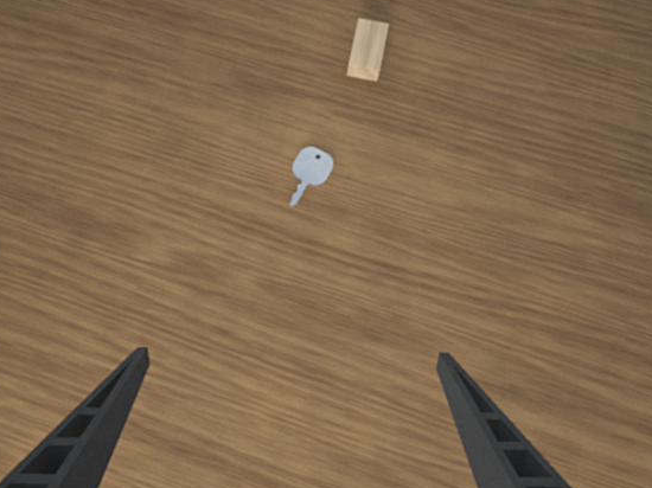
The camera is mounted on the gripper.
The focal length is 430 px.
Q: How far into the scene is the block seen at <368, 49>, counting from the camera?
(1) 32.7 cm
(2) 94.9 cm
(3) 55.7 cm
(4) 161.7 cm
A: (1) 32.7 cm
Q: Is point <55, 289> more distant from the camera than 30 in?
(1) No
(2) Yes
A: (1) No
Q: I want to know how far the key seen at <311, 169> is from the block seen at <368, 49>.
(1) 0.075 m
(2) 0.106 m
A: (2) 0.106 m
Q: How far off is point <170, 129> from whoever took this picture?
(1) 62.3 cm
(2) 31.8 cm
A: (2) 31.8 cm
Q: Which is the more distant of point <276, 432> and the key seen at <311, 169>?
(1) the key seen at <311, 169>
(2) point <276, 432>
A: (1) the key seen at <311, 169>
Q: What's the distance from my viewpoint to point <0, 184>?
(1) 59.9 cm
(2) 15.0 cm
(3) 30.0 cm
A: (3) 30.0 cm
